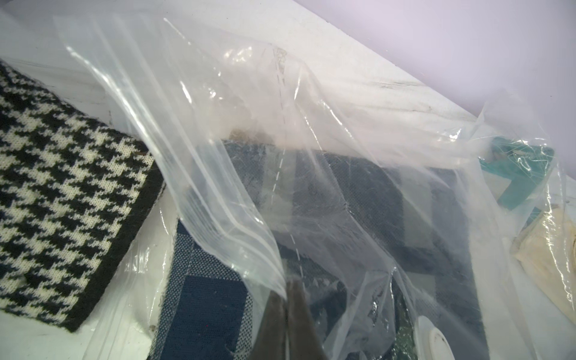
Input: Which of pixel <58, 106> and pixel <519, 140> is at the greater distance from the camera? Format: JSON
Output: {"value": "pixel <519, 140>"}
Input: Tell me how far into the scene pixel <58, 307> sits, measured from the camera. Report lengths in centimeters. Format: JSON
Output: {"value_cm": 18.4}
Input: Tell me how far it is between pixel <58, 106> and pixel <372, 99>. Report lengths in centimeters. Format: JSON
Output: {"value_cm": 45.6}
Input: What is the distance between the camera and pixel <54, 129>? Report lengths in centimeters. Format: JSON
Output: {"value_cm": 19.1}
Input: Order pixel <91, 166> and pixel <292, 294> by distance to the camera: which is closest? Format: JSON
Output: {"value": "pixel <292, 294>"}
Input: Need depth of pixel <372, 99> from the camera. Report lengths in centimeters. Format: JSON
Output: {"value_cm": 40.2}
